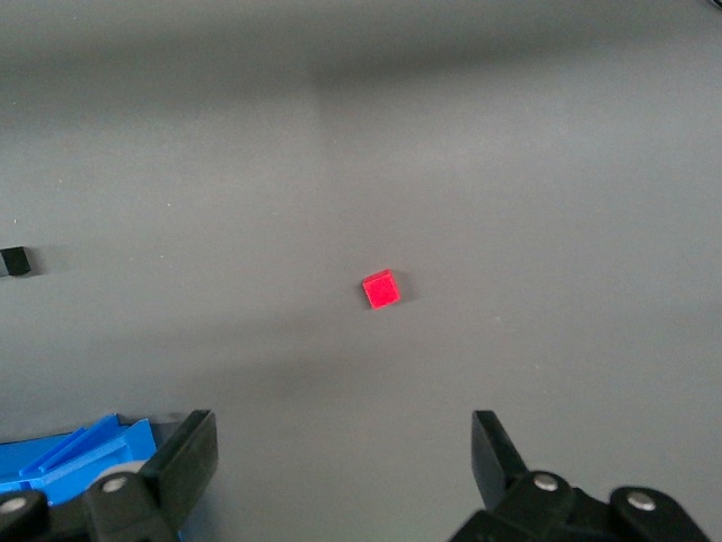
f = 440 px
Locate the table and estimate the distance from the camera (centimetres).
(344, 456), 62.7 cm
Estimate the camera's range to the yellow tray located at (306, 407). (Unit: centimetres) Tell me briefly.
I can't find the yellow tray in this picture.
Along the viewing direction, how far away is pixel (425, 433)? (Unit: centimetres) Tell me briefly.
I'd say 61.4 cm.
